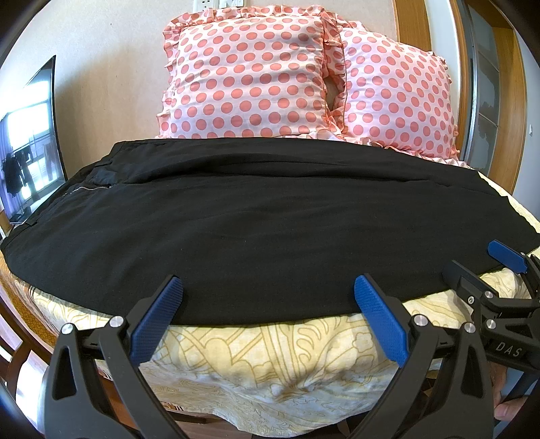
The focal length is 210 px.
1. The surface at (249, 106) is further than the surface at (234, 276) by how much?
0.316 metres.
2. The surface at (399, 66) is further than the yellow patterned sheet seen at (270, 355) by how much?
0.273 metres.
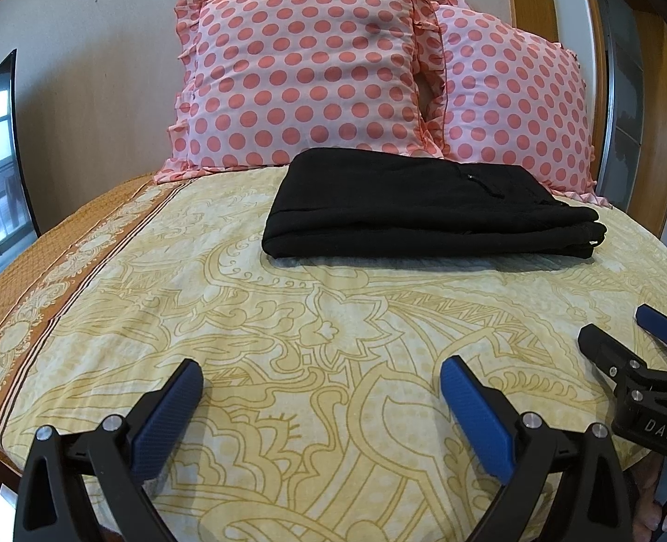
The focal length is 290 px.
3. The surface at (312, 64) is further than the surface at (180, 399) by how much?
0.298 metres.
4. The surface at (513, 204) is further than the bed sheet seen at (304, 333) by how much?
0.105 metres.
